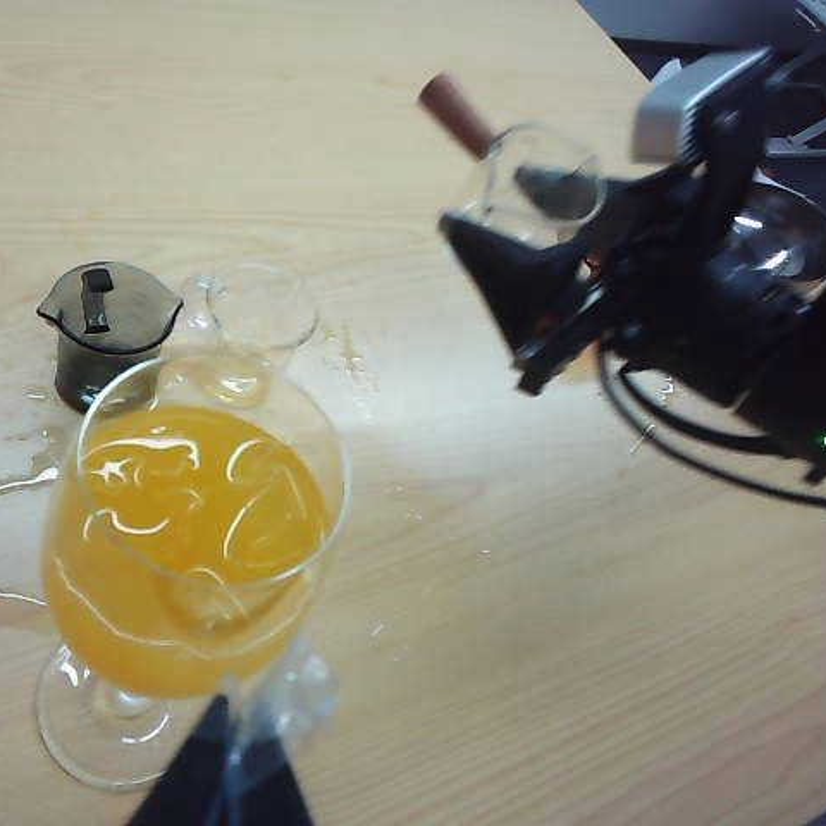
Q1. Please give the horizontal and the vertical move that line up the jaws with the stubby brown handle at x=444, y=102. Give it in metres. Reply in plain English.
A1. Before approaching the stubby brown handle at x=444, y=102, the arm must first move 0.072 m to the right and 0.027 m up.

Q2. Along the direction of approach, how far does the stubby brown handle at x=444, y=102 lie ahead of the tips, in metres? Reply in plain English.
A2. Along the tool axis, the stubby brown handle at x=444, y=102 sits beyond the tool tip by 0.353 m.

